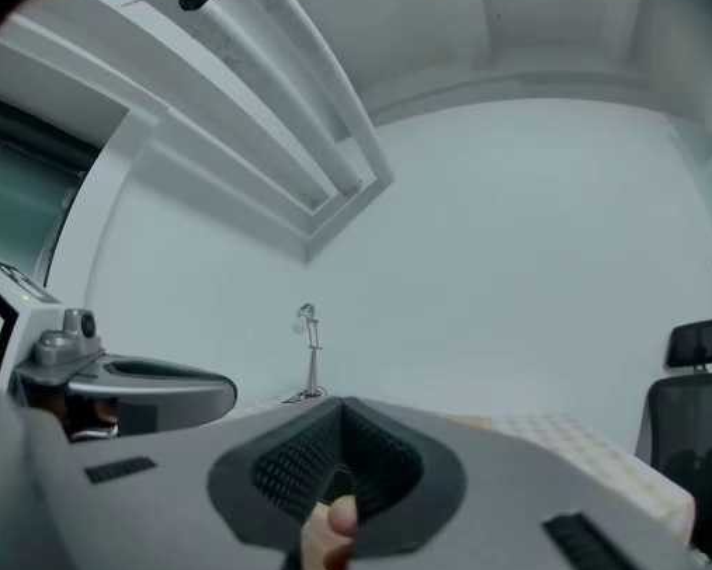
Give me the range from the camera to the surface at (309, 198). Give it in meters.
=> Roughly 1.269 m.
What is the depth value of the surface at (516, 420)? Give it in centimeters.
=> Roughly 57.2 cm.
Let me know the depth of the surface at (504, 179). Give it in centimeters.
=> Roughly 83.6 cm.
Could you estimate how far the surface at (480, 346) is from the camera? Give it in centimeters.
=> Roughly 73.6 cm.
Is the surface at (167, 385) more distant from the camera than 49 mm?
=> Yes.
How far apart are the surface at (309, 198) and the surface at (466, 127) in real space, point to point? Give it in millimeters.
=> Roughly 1032 mm.
